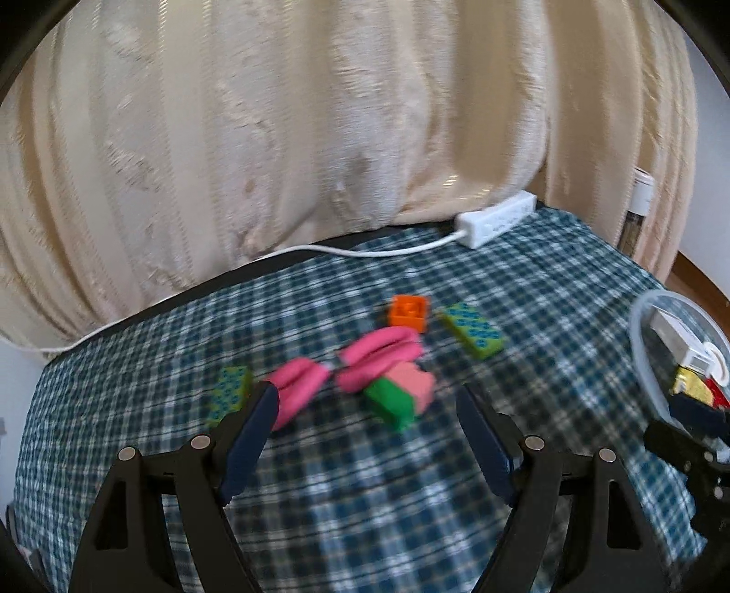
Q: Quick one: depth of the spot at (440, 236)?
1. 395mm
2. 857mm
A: 1
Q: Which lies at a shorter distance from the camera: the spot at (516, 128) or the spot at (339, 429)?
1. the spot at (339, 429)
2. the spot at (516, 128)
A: 1
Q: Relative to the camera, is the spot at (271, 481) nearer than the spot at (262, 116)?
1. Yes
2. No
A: 1
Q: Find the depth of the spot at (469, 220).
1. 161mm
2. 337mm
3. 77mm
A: 2
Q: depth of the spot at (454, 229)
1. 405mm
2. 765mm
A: 1
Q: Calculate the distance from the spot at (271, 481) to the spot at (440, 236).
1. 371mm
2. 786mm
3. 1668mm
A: 1
